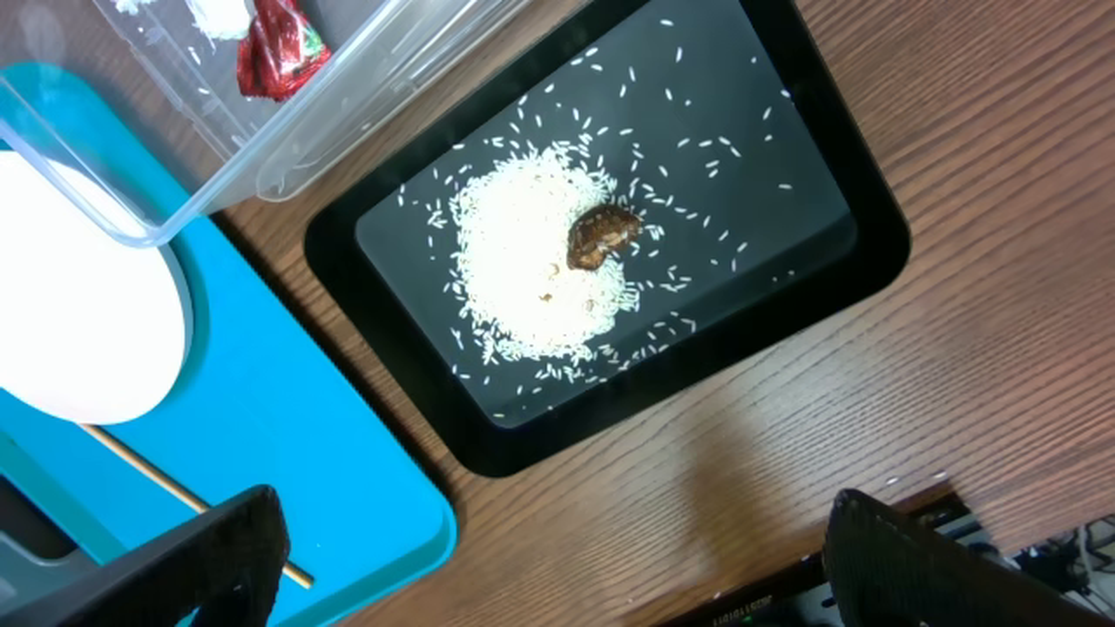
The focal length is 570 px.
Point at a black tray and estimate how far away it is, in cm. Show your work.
Location: (826, 251)
Edges: (365, 337), (837, 93)
Size in pixels = sqrt((837 - 365)^2 + (337 - 93)^2) = 531 px
Actual size: about 28.1 cm
Distance = focal length * actual size / size in pixels = 570 * 28.1 / 531 = 30.2 cm
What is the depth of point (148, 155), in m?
0.345
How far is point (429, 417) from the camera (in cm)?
34.6
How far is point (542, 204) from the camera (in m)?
0.319
